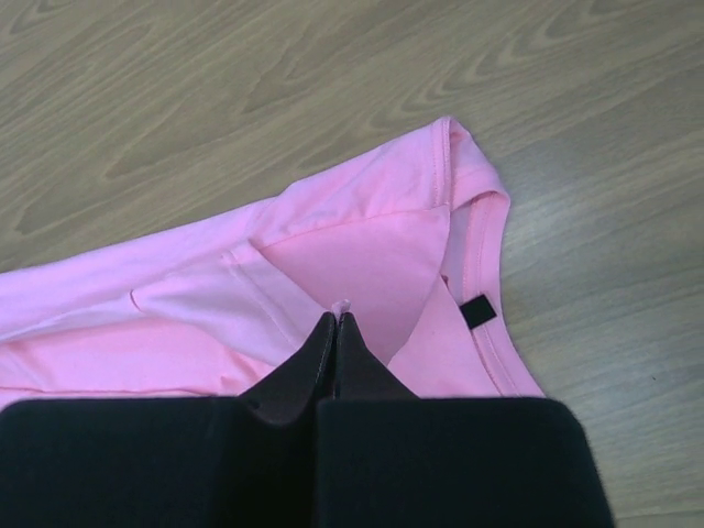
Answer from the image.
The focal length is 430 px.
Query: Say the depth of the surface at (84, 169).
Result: 35.8 cm.
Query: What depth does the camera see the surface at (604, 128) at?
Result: 24.9 cm.
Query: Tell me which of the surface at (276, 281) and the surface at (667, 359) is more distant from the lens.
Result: The surface at (276, 281).
